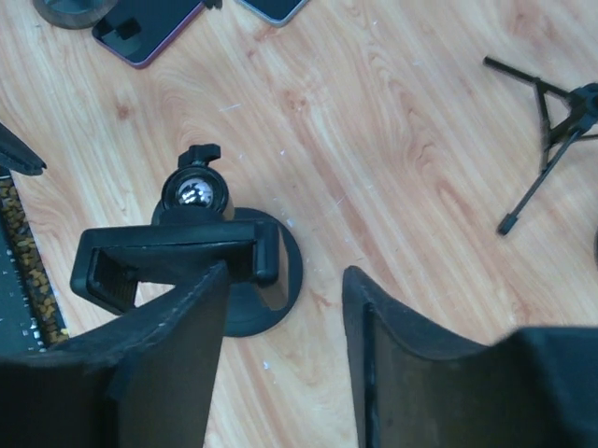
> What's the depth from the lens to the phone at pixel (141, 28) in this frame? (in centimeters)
That's 41.0 cm.
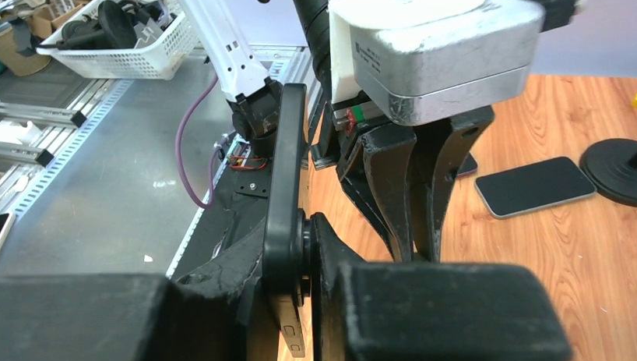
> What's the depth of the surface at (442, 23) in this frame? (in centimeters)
That's 8.2 cm.
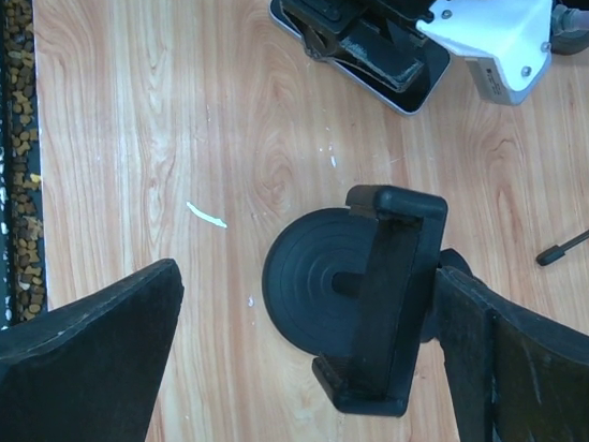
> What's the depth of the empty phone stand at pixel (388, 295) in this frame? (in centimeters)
That's 15.2 cm.
